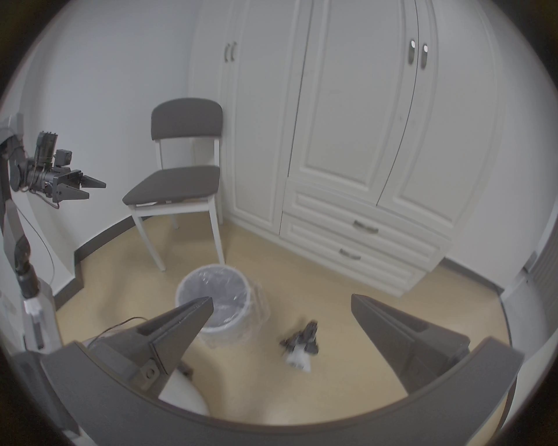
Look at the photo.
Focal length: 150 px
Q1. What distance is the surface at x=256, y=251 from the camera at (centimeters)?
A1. Its depth is about 88.5 cm.

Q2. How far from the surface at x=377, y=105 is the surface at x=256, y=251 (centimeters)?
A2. I'd say 89.6 cm.

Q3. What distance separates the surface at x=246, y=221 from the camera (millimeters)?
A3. 993 mm.

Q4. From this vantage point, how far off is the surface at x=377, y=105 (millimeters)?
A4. Approximately 367 mm.

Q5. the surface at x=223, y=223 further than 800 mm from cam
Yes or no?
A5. yes

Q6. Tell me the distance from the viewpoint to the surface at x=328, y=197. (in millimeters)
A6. The surface at x=328, y=197 sits about 617 mm away.

